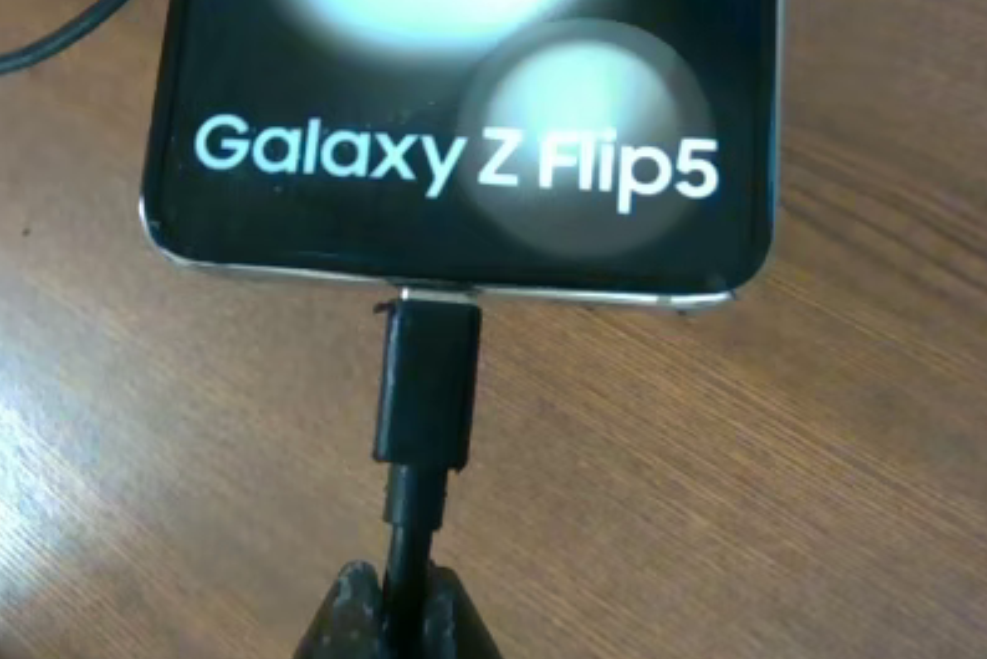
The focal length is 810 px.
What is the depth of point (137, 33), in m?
0.393
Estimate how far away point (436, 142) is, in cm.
8.6
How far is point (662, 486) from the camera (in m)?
0.289
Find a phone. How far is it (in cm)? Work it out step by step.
Position in the image: (471, 70)
Opposite edges: (162, 66), (776, 87)
Size in pixels = √((776 - 162)² + (87 - 66)²) = 614 px
Physical size ≈ 6.6 cm
Distance from the camera = focal length · physical size / size in pixels = 810 · 6.6 / 614 = 8.7 cm
